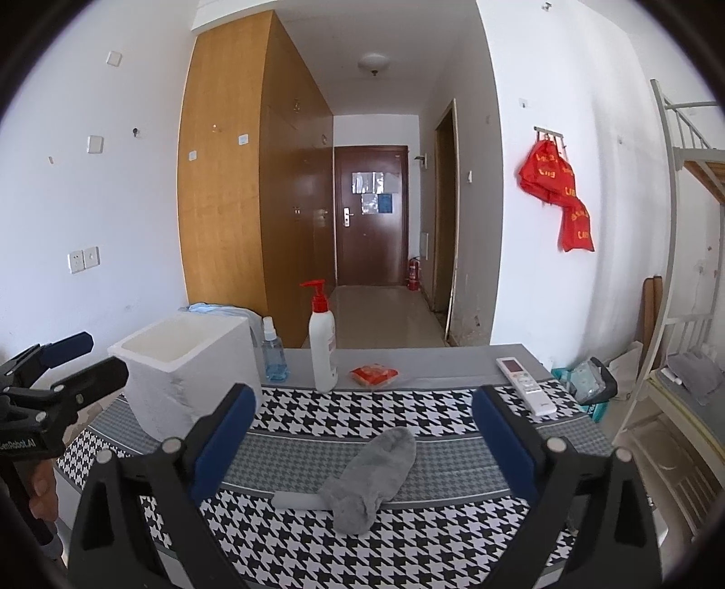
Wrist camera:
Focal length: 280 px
Prompt: Estimate depth: the spot at <379, 124>.
Response: Its depth is about 330 cm.

Prompt: what is distance of the spot at <375, 226> to the camera
Response: Estimated at 378 cm.

Prompt: Is the spot at <278, 83> farther from the camera than the short white foam stick at <296, 501>, or is it the other way around?
Response: I think the spot at <278, 83>.

Prompt: What is the true 3D distance from the short white foam stick at <296, 501> to the spot at <375, 226>?
Response: I get 379 cm.

Prompt: What's the camera's distance to the spot at <323, 234>?
Response: It's roughly 309 cm from the lens.

